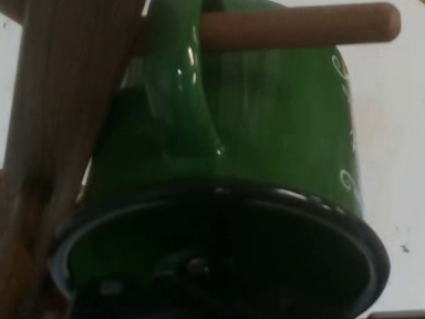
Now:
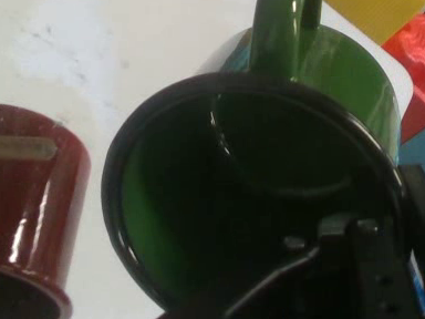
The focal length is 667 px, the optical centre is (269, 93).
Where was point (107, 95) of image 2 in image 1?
hidden
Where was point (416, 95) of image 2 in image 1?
out of view
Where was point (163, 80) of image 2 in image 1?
hidden
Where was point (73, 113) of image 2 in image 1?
hidden
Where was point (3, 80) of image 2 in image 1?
hidden
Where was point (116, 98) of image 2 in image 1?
hidden
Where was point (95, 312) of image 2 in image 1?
out of view
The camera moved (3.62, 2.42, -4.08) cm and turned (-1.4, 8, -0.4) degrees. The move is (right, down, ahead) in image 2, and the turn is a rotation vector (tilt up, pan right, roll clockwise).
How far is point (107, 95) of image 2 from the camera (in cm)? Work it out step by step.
Same point in image 1: hidden, so can't triangulate
Estimated depth ≈ 48.1 cm
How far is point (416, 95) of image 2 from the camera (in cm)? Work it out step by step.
Same point in image 1: out of view, so can't triangulate
Estimated depth ≈ 103.0 cm
